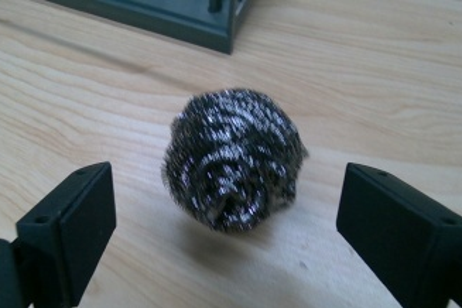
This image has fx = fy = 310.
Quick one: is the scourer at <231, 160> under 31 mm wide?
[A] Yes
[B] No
[B]

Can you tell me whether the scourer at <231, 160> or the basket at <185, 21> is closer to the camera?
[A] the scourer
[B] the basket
[A]

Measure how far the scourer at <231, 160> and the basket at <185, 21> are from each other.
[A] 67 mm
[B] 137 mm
[B]

